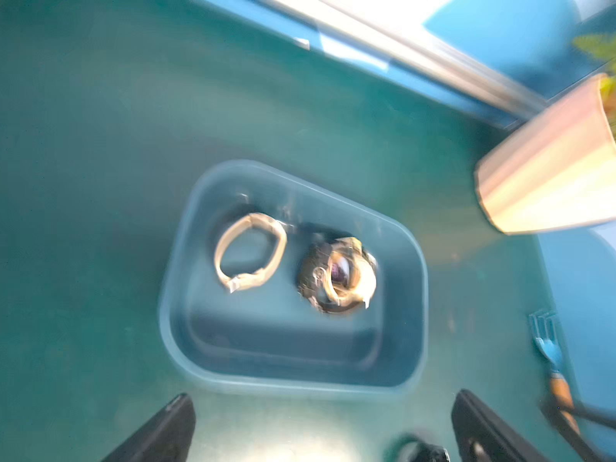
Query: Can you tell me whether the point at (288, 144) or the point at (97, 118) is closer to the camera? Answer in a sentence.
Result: For the point at (288, 144) versus the point at (97, 118), closer to the camera is the point at (97, 118).
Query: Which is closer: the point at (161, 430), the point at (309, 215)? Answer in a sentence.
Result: Of the point at (309, 215) and the point at (161, 430), the one nearer the lens is the point at (161, 430).
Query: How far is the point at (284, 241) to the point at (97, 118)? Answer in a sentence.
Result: distance from the point at (284, 241) to the point at (97, 118) is roughly 7.5 inches
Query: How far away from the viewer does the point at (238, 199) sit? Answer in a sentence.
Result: The range from the camera to the point at (238, 199) is 10.1 inches.
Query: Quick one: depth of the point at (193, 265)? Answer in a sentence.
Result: From the lens, the point at (193, 265) is about 9.3 inches away.
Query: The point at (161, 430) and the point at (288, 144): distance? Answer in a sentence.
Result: The point at (161, 430) and the point at (288, 144) sit about 11.3 inches from each other.
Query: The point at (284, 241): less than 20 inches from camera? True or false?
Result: True
